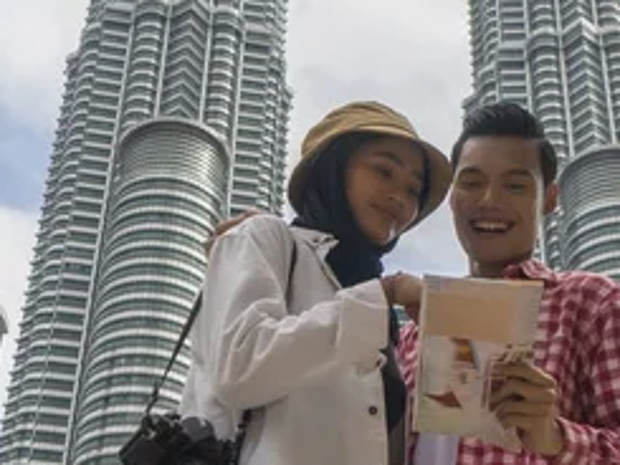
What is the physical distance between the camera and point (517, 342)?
2.23 meters

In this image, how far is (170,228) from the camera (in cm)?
8026

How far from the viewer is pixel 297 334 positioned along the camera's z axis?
90.8 inches

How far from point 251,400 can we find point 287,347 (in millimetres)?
135

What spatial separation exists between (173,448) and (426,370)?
508 millimetres

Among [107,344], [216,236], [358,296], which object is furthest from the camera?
[107,344]

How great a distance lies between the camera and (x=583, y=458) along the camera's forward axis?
2488 mm

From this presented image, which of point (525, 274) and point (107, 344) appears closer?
point (525, 274)

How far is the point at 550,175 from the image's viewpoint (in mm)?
3163

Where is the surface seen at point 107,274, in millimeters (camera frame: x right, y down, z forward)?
(-12959, 2696, 79814)

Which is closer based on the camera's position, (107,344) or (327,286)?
(327,286)

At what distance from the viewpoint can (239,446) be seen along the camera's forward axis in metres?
2.41

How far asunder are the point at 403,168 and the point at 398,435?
66 cm

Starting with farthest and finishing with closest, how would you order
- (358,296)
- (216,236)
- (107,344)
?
1. (107,344)
2. (216,236)
3. (358,296)

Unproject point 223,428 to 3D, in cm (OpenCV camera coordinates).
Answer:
(-17, 39, 246)

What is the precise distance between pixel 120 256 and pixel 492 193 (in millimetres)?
77904

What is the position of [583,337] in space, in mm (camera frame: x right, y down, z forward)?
(655, 253, 2888)

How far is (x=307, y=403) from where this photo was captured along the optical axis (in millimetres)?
2448

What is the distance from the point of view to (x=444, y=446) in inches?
112

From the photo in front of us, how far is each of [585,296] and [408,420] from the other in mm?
577

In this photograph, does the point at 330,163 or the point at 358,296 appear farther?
the point at 330,163

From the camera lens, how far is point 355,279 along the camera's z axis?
2.86m

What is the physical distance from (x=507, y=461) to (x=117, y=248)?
7866cm
